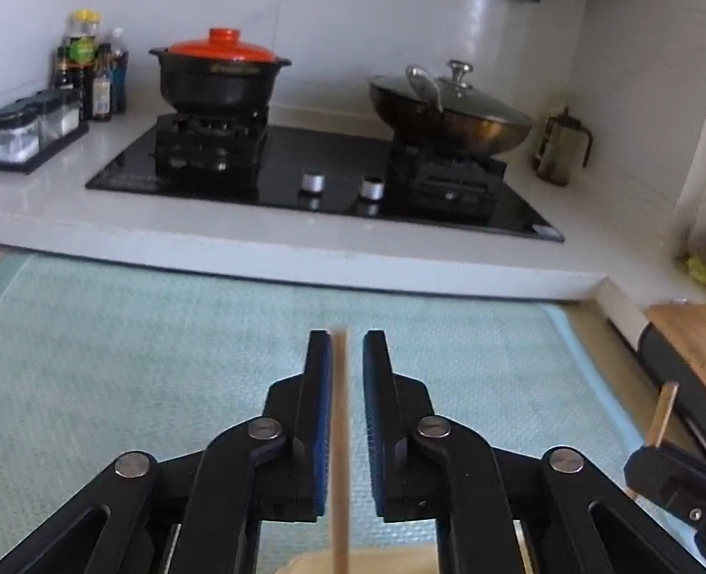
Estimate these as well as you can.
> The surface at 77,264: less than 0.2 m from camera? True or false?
false
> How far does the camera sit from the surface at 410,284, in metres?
approximately 0.540 m
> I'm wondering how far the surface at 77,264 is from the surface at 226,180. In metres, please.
approximately 0.253 m
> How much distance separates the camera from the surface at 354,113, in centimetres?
approximately 96.8 cm
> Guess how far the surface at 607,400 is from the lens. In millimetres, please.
approximately 442 mm
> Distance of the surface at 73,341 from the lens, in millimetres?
approximately 366 mm
